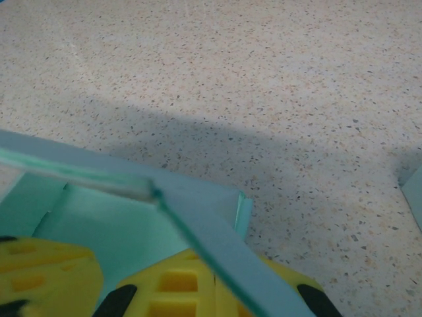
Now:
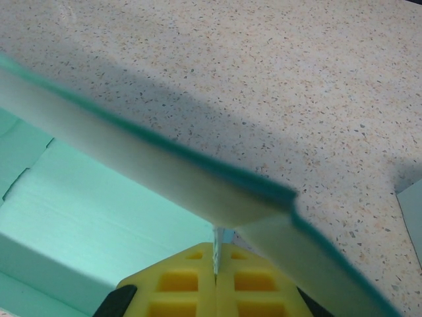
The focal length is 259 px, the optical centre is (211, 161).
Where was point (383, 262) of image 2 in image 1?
[393, 265]
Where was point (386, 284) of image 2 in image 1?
[399, 289]
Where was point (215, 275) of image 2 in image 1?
on the gripper
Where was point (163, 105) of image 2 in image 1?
[153, 134]
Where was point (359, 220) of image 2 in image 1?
[360, 222]
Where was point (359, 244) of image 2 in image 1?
[364, 248]
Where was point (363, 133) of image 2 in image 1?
[357, 128]
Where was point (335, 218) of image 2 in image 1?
[333, 223]
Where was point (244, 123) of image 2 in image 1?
[231, 138]
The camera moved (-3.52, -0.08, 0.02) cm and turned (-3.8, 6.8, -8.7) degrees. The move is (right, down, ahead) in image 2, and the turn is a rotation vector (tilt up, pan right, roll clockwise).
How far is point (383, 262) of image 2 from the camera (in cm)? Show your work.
Match in image 1: (393, 265)
Lens distortion: small
With the camera's turn undone = (393, 265) rotated by (3.8, -6.8, 8.7) degrees = (332, 261)
Shift in x = 332 − 383 = -51 px
Pixels from centre = 332 − 211 = 121 px
Depth = (focal length × move right − pixels from centre × move ahead) / shift = (259 × (-3.52) − 121 × 0.02) / (-51) = (-911.68 − 2.42) / (-51) = -914.1 / (-51) = 17.9 cm
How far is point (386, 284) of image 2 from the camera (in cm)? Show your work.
Match in image 1: (399, 289)
Lens distortion: small
With the camera's turn undone = (399, 289) rotated by (3.8, -6.8, 8.7) degrees = (333, 282)
Shift in x = 333 − 386 = -53 px
Pixels from centre = 333 − 211 = 122 px
Depth = (focal length × move right − pixels from centre × move ahead) / shift = (259 × (-3.52) − 122 × 0.02) / (-53) = (-911.68 − 2.44) / (-53) = -914.12 / (-53) = 17.2 cm
